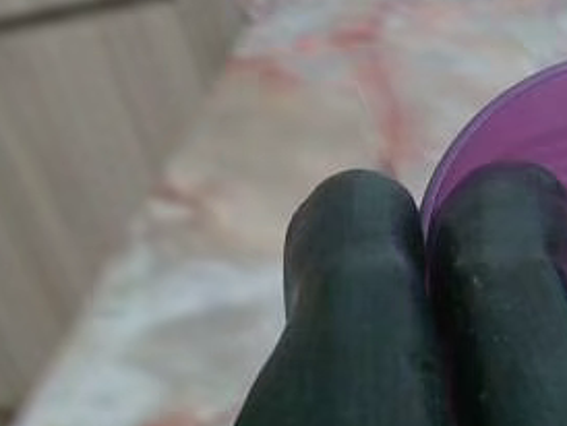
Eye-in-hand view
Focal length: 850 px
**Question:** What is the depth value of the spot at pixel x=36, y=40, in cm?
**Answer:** Roughly 99.3 centimetres

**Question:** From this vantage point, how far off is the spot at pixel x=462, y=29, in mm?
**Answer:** Roughly 576 millimetres

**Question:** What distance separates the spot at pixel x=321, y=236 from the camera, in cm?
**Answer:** Roughly 9.0 centimetres

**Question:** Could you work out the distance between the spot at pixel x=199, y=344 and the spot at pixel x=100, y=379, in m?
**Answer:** Roughly 0.041 metres

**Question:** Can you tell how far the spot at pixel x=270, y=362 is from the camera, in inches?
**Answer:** Roughly 3.0 inches

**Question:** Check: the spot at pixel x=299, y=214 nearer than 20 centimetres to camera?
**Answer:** Yes

